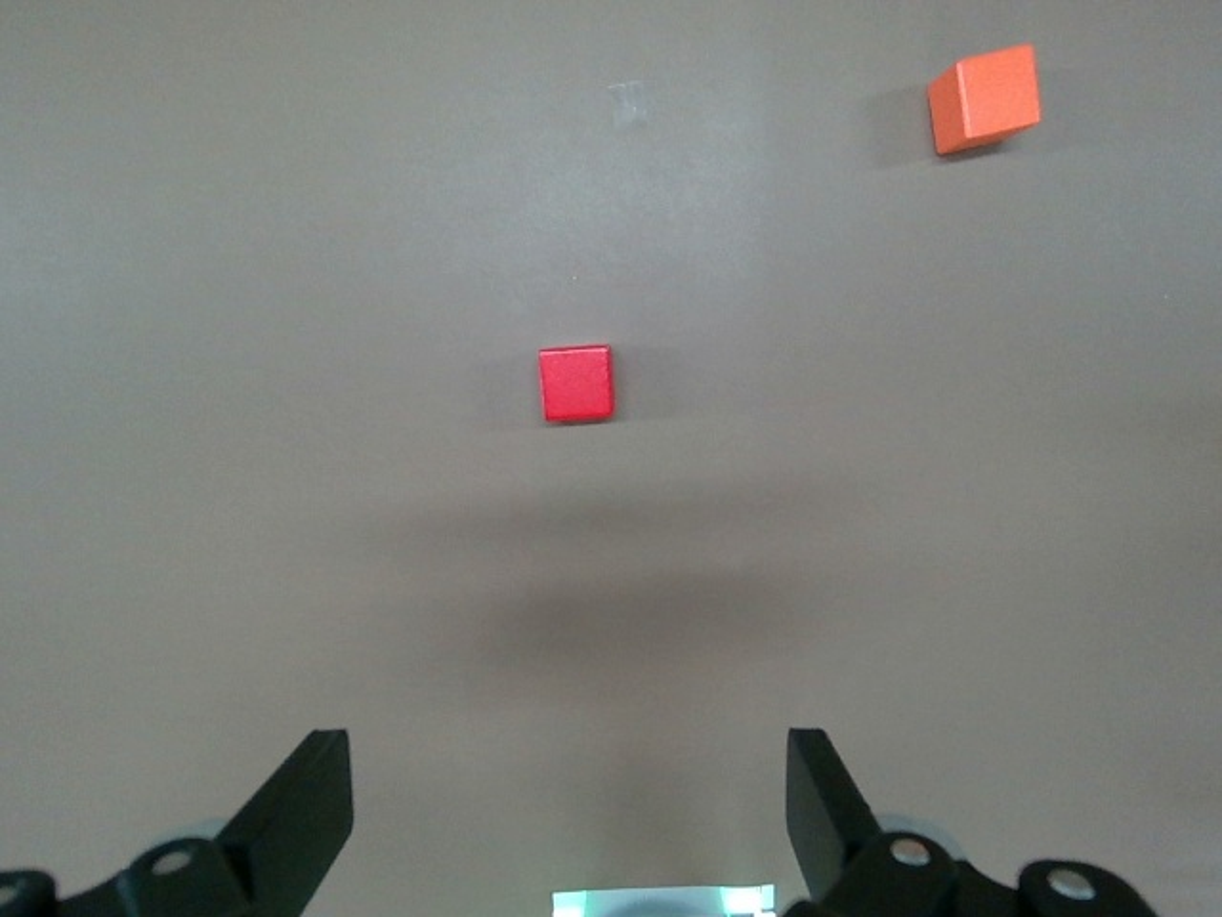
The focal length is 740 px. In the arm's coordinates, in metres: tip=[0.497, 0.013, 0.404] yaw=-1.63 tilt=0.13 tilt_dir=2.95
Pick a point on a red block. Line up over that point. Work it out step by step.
Red block: at (577, 383)
Spot straight below the gripper: (612, 431)
Gap right in the picture ≈ -0.022 m
Gap up in the picture ≈ 0.043 m
Picture right, in the arm's axes = (cos(yaw), sin(yaw)) = (cos(-1.63), sin(-1.63)) = (-0.059, -0.998)
Picture up, in the arm's axes = (-sin(yaw), cos(yaw)) = (0.998, -0.059)
Move = gap right × picture right + gap up × picture up = -0.022 × (-0.059, -0.998) + 0.043 × (0.998, -0.059) = (0.044, 0.019) m
Target = tip + move = (0.497, 0.013) + (0.044, 0.019) = (0.541, 0.032) m
Length of the move = √(0.044² + 0.019²) = 0.048 m
Lined up already (within 0.02 m)? 0.048 ≥ 0.02, so no
